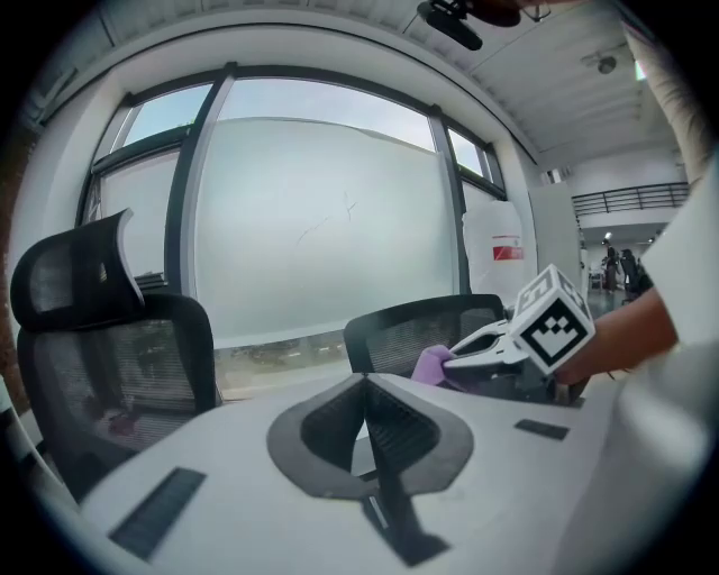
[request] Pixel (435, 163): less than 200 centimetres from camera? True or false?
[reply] true
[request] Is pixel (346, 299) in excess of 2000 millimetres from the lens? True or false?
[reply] false
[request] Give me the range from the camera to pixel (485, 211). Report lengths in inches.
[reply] 23.6 inches
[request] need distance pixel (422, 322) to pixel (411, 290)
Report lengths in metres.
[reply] 0.715 metres
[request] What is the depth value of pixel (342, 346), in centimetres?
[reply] 92.0 centimetres
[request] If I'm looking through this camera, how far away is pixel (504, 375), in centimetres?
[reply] 15.6 centimetres
